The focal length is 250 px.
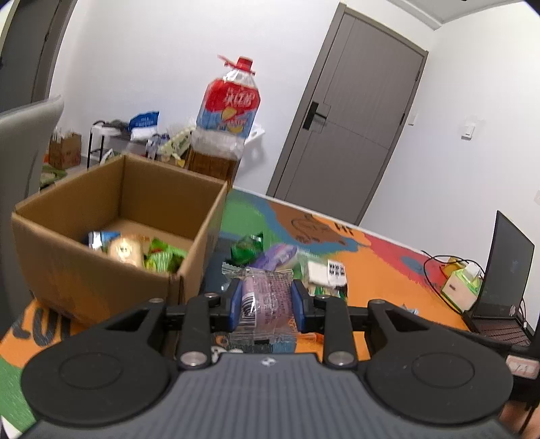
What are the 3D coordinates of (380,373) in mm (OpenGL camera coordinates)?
(28, -37, -51)

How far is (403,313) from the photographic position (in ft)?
0.274

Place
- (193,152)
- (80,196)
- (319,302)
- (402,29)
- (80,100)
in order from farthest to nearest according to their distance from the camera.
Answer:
(80,100) → (402,29) → (193,152) → (80,196) → (319,302)

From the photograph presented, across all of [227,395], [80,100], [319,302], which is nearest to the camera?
[227,395]

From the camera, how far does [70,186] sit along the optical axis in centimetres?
18.6

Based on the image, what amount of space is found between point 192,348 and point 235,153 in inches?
18.00

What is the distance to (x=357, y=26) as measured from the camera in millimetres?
1422

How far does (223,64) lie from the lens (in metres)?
1.600

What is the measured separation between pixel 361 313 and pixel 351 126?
6.527ft

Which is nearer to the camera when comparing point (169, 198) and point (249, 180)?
point (169, 198)

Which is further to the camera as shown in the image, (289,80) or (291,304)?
(289,80)

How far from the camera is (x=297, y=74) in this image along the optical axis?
1638 mm

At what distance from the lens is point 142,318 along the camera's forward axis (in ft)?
0.276

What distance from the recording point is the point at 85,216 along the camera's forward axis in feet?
0.756

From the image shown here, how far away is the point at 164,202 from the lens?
0.315 metres

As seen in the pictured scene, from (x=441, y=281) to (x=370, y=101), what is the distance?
165.9 centimetres

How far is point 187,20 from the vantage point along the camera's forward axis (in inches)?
55.68

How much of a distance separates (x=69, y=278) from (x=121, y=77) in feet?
7.386

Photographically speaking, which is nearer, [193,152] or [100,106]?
[193,152]

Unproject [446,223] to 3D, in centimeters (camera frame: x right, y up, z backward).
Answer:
(95.7, 1.1, -109.5)

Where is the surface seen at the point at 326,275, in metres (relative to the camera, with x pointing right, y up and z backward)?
(0.083, -0.071, -0.345)

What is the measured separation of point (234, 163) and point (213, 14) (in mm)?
1802

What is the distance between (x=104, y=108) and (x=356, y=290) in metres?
2.375
